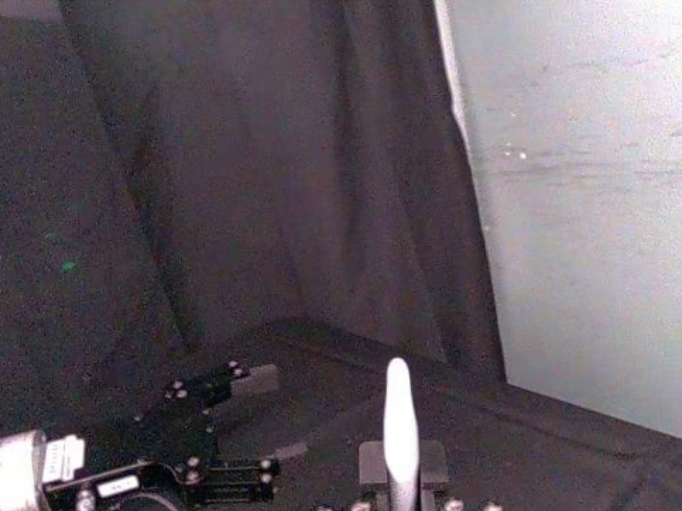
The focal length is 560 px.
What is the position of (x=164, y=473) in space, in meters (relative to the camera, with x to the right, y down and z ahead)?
(-0.106, 0.132, 0.339)

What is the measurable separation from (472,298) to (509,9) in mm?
434

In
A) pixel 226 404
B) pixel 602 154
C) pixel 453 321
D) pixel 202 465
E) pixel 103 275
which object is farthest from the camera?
pixel 453 321

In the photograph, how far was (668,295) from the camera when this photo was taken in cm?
69.2

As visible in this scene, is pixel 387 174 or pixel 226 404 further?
pixel 387 174

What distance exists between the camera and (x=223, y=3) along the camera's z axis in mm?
754

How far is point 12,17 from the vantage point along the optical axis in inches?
25.72

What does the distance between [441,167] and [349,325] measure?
29.6 cm

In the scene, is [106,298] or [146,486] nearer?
[146,486]

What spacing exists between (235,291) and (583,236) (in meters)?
0.515

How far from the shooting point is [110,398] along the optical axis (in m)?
0.737

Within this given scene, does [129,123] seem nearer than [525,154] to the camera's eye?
Yes

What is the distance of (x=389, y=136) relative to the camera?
2.809 feet

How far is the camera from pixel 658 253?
0.685m

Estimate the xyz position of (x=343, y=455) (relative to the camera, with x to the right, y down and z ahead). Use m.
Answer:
(0.003, 0.177, 0.494)

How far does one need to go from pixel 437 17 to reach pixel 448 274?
396 millimetres

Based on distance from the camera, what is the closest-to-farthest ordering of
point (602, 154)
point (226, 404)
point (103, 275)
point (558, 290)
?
point (226, 404)
point (602, 154)
point (103, 275)
point (558, 290)

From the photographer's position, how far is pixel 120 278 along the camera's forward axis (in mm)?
766

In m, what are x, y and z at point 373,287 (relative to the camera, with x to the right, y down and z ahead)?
(0.054, 0.052, 0.912)

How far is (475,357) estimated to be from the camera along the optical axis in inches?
36.26

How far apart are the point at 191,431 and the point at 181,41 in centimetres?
56.8

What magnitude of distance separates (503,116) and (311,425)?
20.65 inches

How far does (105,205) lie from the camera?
739mm
